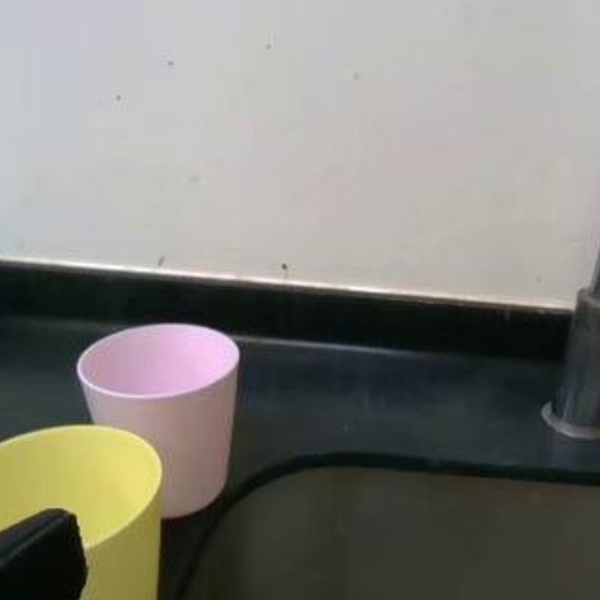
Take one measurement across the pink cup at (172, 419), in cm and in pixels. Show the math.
Actual size ~ 6.7 cm
Endpoints: (90, 412), (232, 425)
Size in pixels = sqrt((232 - 90)**2 + (425 - 412)**2) = 143 px
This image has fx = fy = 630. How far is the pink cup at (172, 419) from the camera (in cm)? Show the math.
Depth = focal length * actual size / size in pixels = 630 * 6.7 / 143 = 29.5 cm
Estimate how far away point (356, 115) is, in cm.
44.1
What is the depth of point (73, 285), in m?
0.495
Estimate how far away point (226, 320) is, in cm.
50.1
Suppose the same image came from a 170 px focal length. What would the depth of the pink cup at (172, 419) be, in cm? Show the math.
Depth = focal length * actual size / size in pixels = 170 * 6.7 / 143 = 8.0 cm
